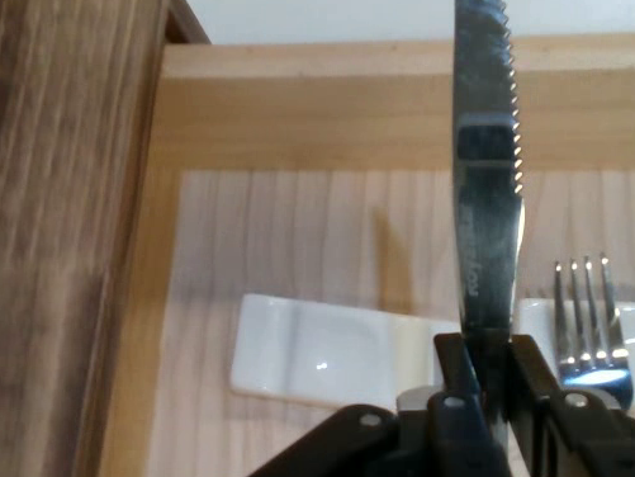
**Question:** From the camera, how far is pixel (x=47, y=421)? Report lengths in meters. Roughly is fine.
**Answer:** 0.25m.

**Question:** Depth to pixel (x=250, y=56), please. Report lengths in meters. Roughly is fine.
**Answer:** 0.31m.

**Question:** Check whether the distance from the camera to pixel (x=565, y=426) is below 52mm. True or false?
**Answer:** False.

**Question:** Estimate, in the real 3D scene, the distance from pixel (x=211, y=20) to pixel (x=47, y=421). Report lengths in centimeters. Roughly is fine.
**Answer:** 26cm.

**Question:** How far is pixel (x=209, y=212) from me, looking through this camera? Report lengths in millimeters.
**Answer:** 383mm.

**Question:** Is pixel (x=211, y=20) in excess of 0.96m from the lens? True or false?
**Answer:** False.

